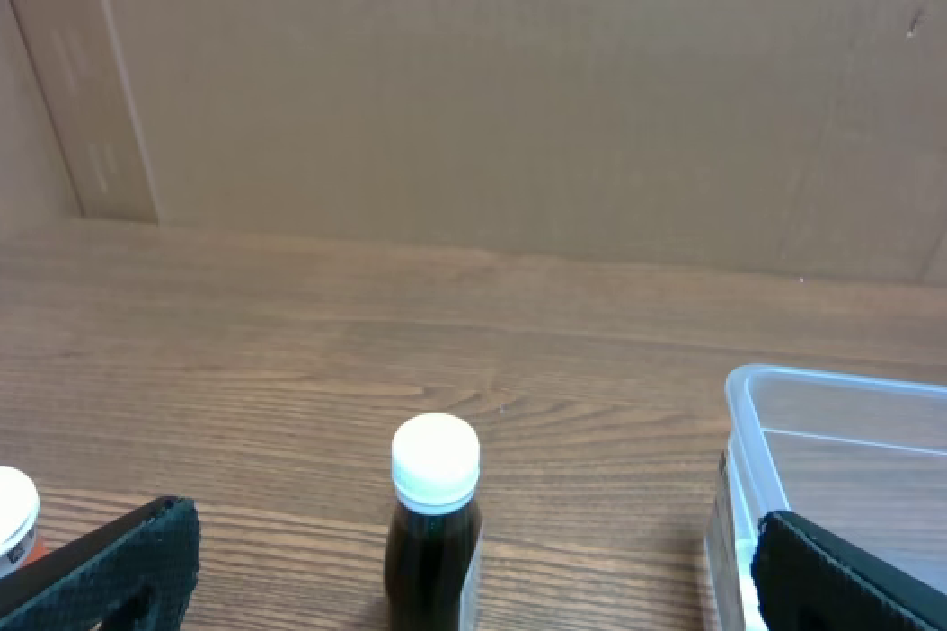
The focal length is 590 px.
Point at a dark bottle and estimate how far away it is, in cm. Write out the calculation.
Position in the image: (433, 531)
Endpoints: (390, 530), (480, 530)
Size in the image = 480 − 390 = 90 px
Physical size ≈ 3.0 cm
Depth = focal length × physical size ÷ size in the image = 590 × 3.0 ÷ 90 = 19.7 cm
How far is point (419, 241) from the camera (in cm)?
61.3
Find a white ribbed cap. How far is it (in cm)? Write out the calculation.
Position in the image: (433, 441)
Endpoints: (435, 414), (435, 515)
Size in the image = 515 − 414 = 101 px
Physical size ≈ 3.5 cm
Depth = focal length × physical size ÷ size in the image = 590 × 3.5 ÷ 101 = 20.4 cm
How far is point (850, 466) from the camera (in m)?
0.355
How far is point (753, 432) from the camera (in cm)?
22.7
